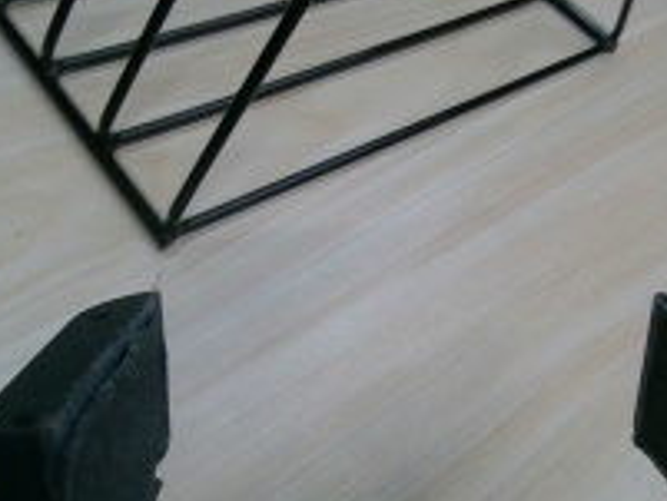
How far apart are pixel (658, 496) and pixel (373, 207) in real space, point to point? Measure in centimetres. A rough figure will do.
10 cm.
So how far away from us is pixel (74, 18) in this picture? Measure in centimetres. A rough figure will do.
22 cm.
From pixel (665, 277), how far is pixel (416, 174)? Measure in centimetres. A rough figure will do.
8 cm.
